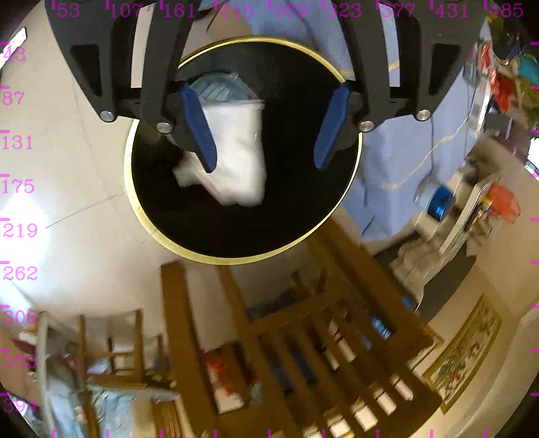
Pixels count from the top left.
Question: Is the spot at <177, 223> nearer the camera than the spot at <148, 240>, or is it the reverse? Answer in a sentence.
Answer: Pretty sure it's the spot at <177, 223>.

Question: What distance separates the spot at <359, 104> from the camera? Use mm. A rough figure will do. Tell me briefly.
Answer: 63 mm or so.

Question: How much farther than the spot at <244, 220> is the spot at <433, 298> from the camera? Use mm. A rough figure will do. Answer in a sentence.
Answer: The spot at <433, 298> is farther by 1424 mm.

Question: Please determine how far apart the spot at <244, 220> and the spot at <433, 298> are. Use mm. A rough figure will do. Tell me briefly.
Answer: roughly 2605 mm

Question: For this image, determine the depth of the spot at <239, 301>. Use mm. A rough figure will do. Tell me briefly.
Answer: Somewhere near 616 mm.

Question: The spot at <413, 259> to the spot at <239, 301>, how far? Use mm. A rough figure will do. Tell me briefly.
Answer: Around 1498 mm, point to point.

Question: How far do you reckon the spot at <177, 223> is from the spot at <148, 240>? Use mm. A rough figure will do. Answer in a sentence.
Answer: My estimate is 574 mm.

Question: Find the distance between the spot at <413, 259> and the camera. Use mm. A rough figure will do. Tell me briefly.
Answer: Estimated at 1375 mm.

